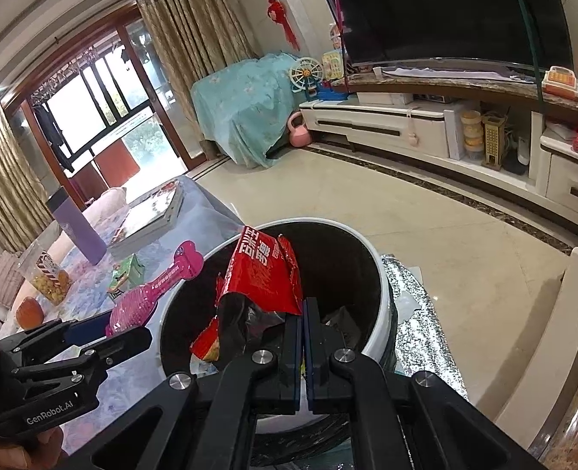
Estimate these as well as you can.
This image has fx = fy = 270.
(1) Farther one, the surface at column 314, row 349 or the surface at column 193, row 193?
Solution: surface at column 193, row 193
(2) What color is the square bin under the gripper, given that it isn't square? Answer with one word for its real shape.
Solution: Round
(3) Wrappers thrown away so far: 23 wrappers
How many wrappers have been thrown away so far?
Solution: 23 wrappers
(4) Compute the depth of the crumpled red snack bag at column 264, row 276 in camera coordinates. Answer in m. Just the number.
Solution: 0.125
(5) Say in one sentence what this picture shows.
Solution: A black gripper is over a round bin with a red crumpled wrapper at its opening, in a living room beside a cluttered table.
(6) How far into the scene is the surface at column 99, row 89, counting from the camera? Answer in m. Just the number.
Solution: 2.376
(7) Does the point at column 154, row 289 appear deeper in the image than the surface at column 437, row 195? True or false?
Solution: False
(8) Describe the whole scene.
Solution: A black gripper reaches over a round bin lined with a dark bag, with a red wrapper at the opening. To the left is a table with a cloth and assorted items on it, near a bright window with curtains. Behind are a tiled floor, a low white cabinet with a dark screen above it, and something draped in a teal cloth.
